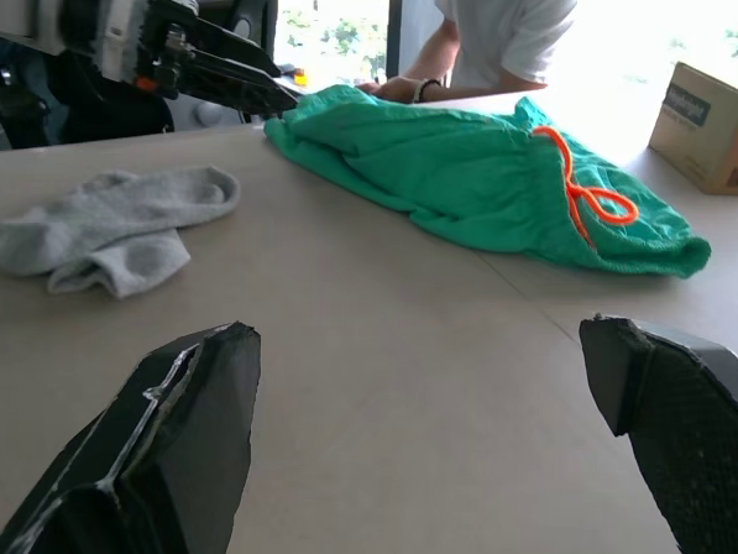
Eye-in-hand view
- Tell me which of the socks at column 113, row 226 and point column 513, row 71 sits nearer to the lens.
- The socks at column 113, row 226
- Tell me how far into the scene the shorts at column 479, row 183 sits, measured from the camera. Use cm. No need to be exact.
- 37 centimeters
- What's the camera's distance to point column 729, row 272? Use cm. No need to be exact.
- 32 centimeters
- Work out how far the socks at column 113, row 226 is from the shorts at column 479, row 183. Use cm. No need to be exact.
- 27 centimeters
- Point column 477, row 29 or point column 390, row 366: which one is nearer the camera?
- Point column 390, row 366
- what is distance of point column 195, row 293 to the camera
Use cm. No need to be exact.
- 30 centimeters
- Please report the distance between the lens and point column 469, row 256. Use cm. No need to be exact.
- 34 centimeters
